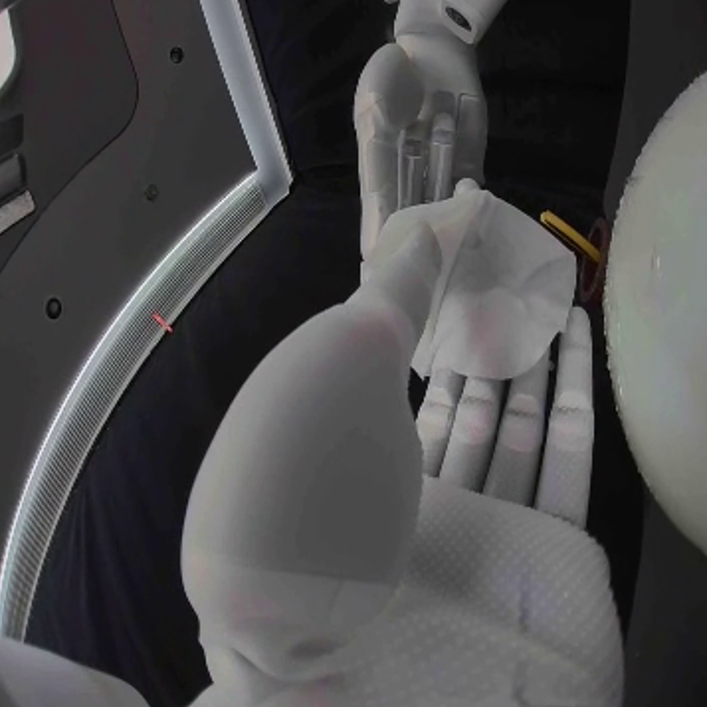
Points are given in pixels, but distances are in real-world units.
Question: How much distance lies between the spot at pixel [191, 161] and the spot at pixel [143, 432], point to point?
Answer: ~0.929 m

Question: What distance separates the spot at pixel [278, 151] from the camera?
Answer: ~1.229 m

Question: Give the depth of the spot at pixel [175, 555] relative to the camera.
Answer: ~0.591 m

